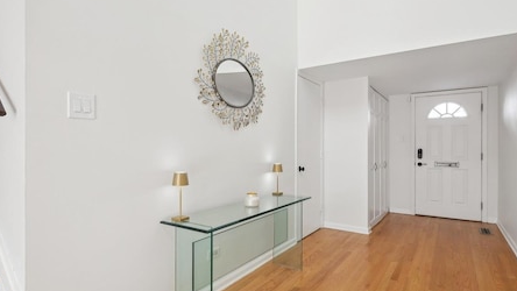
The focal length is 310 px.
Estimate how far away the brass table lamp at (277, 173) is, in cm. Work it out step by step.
Edges: (277, 162), (277, 195)
Actual size ≈ 33.3 cm
Apparent size = 195 - 162 = 33 px
Distance = focal length · actual size / apparent size = 310 · 33.3 / 33 = 312.8 cm
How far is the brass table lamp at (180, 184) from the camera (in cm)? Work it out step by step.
Edges: (180, 171), (180, 221)
Actual size ≈ 32.9 cm
Apparent size = 221 - 171 = 50 px
Distance = focal length · actual size / apparent size = 310 · 32.9 / 50 = 204.0 cm
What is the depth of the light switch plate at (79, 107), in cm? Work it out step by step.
Edges: (66, 105), (95, 105)
Actual size ≈ 15.7 cm
Apparent size = 95 - 66 = 29 px
Distance = focal length · actual size / apparent size = 310 · 15.7 / 29 = 167.8 cm
